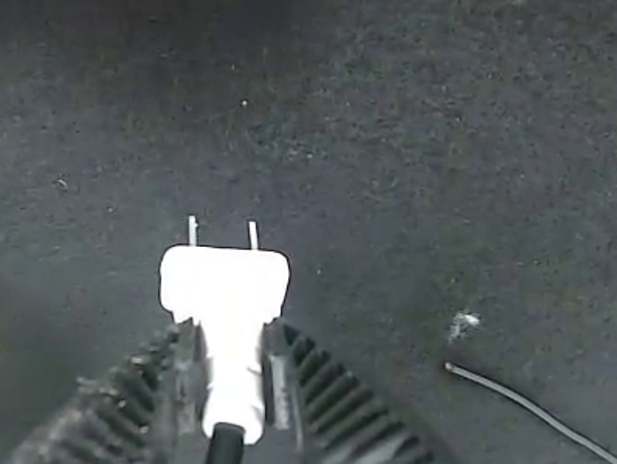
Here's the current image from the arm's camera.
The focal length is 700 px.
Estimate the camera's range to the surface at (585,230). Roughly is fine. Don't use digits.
Two hundred fifty millimetres.

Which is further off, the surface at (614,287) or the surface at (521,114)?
The surface at (614,287).

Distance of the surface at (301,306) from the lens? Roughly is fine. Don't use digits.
Two hundred thirty-seven millimetres.

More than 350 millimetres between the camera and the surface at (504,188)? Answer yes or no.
No.

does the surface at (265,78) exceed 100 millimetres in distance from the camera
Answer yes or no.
Yes.

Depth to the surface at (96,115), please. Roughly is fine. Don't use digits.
One hundred ninety-eight millimetres.

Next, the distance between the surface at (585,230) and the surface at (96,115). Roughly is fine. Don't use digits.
One hundred sixty-seven millimetres.

